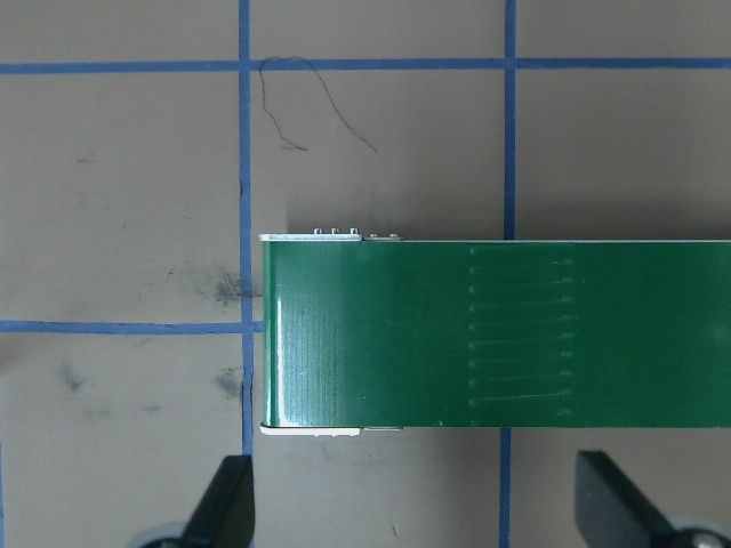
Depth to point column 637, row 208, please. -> ~484 millimeters
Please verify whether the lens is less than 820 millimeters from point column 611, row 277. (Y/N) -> Y
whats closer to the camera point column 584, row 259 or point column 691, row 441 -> Point column 584, row 259
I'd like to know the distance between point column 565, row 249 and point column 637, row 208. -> ~115 millimeters
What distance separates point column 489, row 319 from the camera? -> ~426 millimeters
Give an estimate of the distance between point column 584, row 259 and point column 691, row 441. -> ~222 millimeters
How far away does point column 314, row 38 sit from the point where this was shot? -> ~480 millimeters
